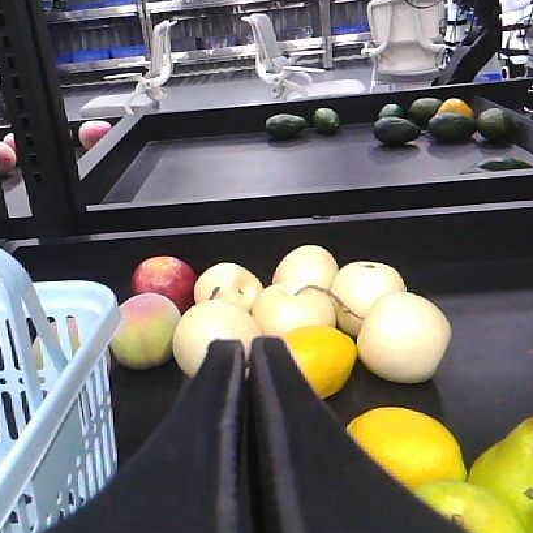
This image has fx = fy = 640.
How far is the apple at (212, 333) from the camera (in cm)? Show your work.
Real size ≈ 8.0 cm
Endpoints: (172, 348), (253, 318)
Size in the image = √((253 - 172)² + (348 - 318)²) = 86 px
Depth = focal length · real size / size in the image = 640 · 8.0 / 86 = 59.5 cm
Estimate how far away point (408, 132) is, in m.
1.331
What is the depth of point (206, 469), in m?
0.075
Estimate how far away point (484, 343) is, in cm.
64.0
